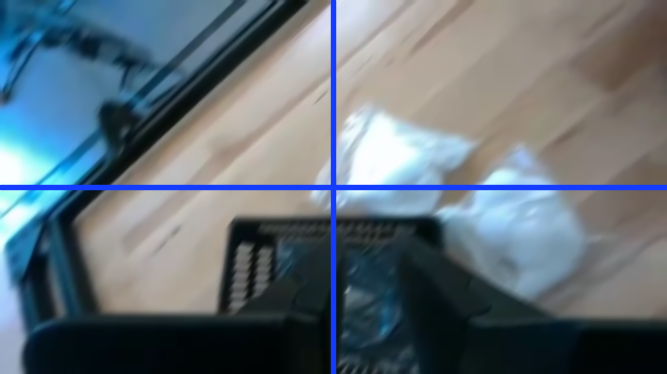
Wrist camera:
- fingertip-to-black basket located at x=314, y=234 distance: 138 millimeters
